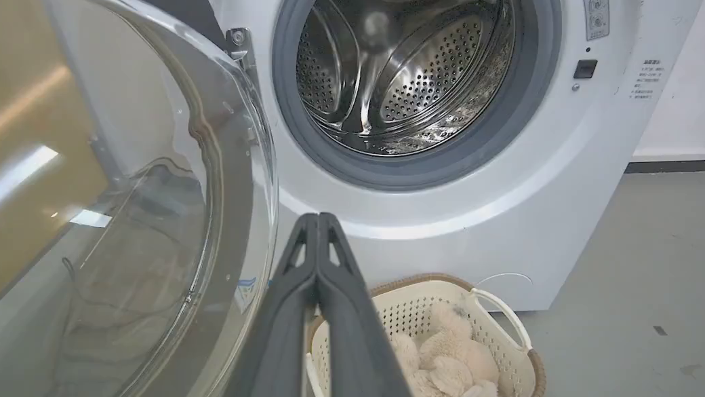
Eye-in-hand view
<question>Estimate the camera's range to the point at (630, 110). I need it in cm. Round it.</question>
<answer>42 centimeters</answer>
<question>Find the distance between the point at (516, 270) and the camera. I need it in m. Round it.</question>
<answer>0.59 meters</answer>
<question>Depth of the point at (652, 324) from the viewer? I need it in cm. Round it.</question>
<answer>66 centimeters</answer>
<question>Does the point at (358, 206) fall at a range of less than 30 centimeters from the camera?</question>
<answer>no</answer>
